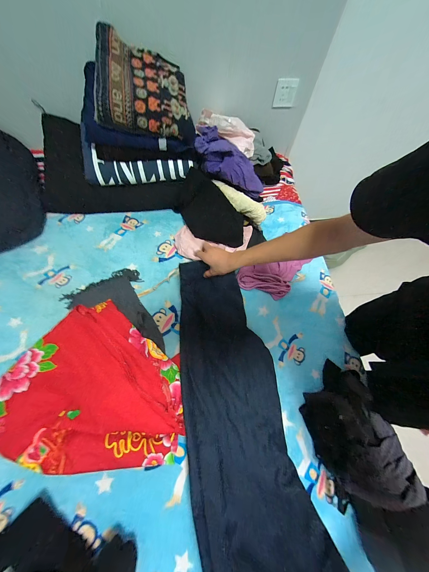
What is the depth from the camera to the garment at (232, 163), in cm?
75.2
